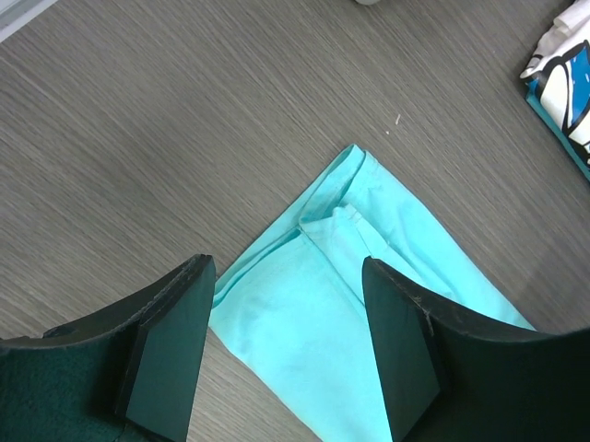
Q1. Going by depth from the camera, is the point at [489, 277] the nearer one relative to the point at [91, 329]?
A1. nope

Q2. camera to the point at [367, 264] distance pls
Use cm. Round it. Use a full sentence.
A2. The point at [367, 264] is at a depth of 14 cm.

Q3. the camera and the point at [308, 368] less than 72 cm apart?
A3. yep

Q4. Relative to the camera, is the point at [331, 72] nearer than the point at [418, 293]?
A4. nope

